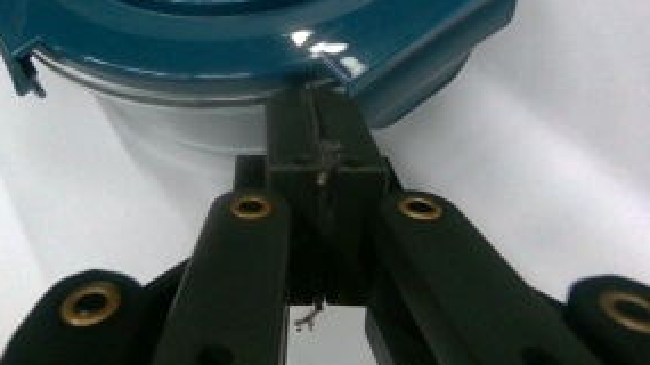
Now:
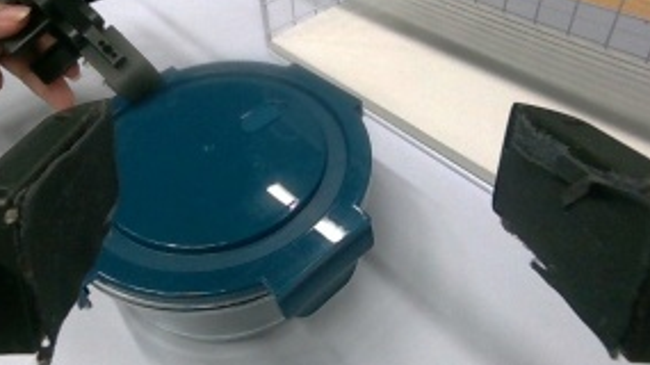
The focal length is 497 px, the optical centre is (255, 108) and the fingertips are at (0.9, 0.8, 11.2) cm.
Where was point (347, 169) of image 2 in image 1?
out of view
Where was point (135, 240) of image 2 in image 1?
out of view
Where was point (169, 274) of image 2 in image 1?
[159, 44]
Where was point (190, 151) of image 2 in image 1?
out of view
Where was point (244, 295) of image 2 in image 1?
[293, 82]
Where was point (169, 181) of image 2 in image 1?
out of view
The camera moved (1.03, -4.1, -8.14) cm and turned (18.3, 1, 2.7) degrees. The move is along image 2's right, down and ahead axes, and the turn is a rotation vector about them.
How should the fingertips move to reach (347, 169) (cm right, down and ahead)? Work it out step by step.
In image 1: out of view, so can't triangulate
Estimated depth ≈ 21.3 cm
Right of the camera = (x - centre x) · depth / focal length = (347 - 255) · 21.3 / 497 = 3.9 cm
Down from the camera = (y - centre y) · depth / focal length = (169 - 108) · 21.3 / 497 = 2.6 cm
From the fingertips = (right, down, depth) - fingertips = (3.9, 2.6, 21.3) - (0.9, 0.8, 11.2) = (3.0, 1.8, 10.1) cm
Between the fingers? no
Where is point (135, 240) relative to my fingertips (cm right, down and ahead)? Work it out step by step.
In image 1: out of view, so can't triangulate
Estimated depth ≈ 20.0 cm
Right of the camera = (x - centre x) · depth / focal length = (135 - 255) · 20.0 / 497 = -4.8 cm
Down from the camera = (y - centre y) · depth / focal length = (240 - 108) · 20.0 / 497 = 5.3 cm
From the fingertips = (right, down, depth) - fingertips = (-4.8, 5.3, 20.0) - (0.9, 0.8, 11.2) = (-5.7, 4.5, 8.8) cm
Between the fingers? no
